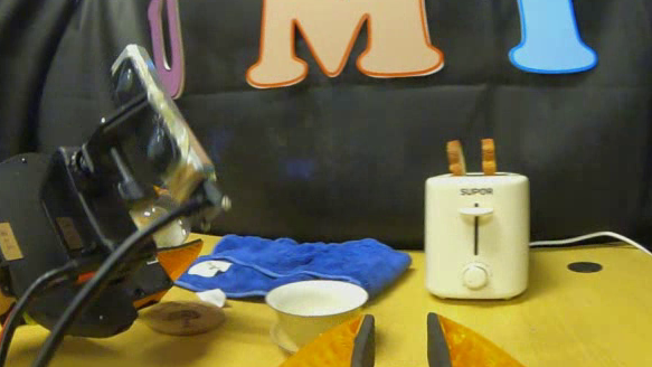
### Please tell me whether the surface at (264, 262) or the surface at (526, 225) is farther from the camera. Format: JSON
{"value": "surface at (264, 262)"}

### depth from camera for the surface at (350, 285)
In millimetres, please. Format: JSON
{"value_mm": 339}

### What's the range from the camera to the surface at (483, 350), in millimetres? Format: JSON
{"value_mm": 100}

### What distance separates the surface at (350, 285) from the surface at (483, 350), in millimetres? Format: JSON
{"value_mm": 245}

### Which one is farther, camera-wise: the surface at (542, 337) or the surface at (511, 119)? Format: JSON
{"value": "surface at (511, 119)"}

